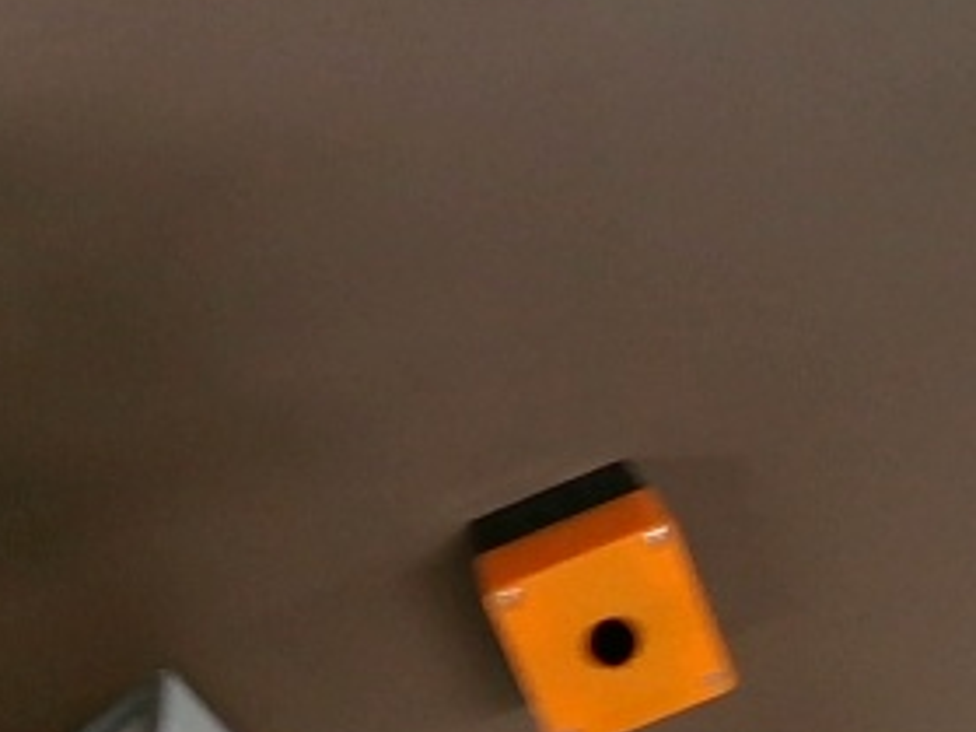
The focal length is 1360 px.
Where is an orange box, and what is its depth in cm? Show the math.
Pixel: (589, 583)
Endpoints: (550, 492), (645, 722)
Size in the image = √((645 - 550)² + (722 - 492)²) = 249 px
Actual size ≈ 9.6 cm
Distance = focal length × actual size / size in the image = 1360 × 9.6 / 249 = 52.4 cm
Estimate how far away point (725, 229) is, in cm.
53.0
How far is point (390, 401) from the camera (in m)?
0.543
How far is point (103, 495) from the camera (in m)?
0.548
